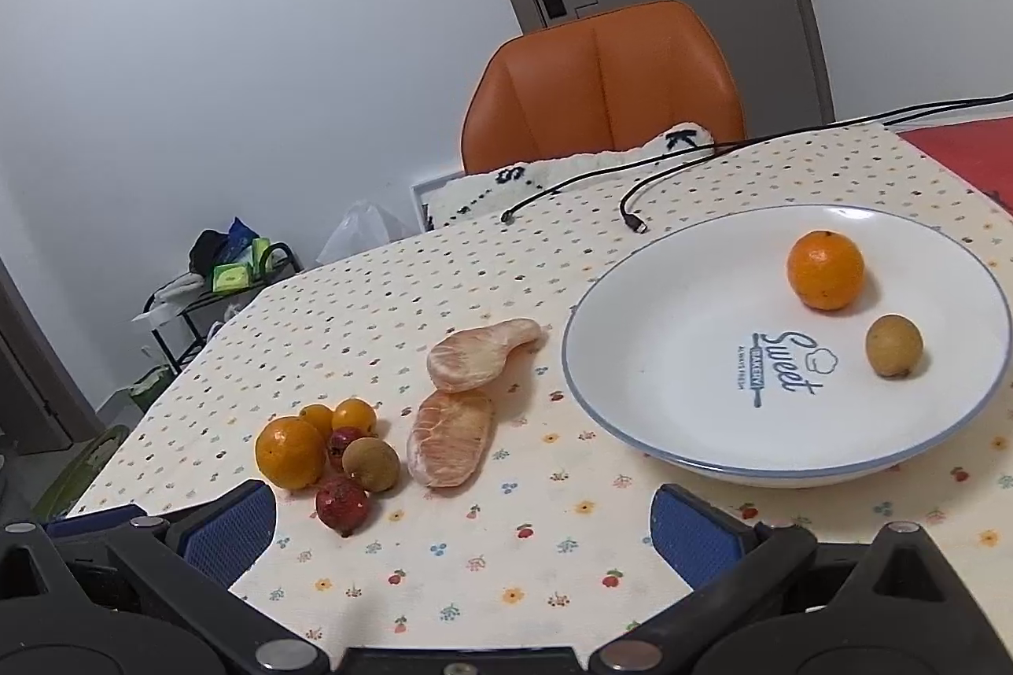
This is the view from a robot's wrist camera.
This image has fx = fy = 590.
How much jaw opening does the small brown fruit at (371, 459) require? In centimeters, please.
Approx. 2.9 centimeters.
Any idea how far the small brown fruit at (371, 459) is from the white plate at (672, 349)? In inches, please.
Approx. 6.2 inches.
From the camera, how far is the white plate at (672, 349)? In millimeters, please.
Approx. 282 millimeters.
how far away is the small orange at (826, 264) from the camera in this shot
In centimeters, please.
Approx. 24.3 centimeters.
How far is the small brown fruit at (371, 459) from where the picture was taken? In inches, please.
Approx. 10.9 inches.
